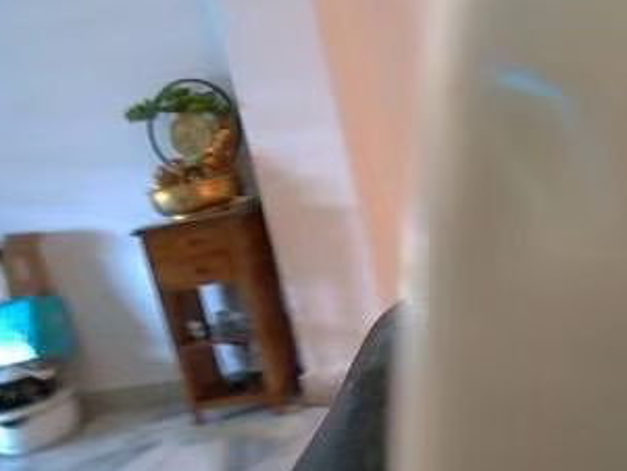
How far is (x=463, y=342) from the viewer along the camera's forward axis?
0.211ft

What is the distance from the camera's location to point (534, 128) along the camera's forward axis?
64 mm

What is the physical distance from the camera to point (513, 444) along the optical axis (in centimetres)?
6.1

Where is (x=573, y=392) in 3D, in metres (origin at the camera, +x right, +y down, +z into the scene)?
(0.019, 0.012, 0.060)

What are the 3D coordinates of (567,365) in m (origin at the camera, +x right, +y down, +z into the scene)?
(0.019, 0.010, 0.061)

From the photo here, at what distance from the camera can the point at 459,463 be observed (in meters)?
0.063

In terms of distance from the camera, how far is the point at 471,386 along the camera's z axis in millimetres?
63

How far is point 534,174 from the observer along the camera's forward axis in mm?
63

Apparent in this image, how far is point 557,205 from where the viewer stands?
6.2cm

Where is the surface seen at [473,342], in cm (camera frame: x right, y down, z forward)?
(1.2, 0.8, 6.4)

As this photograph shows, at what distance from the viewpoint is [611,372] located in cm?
6.0

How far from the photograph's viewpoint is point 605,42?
0.061 metres
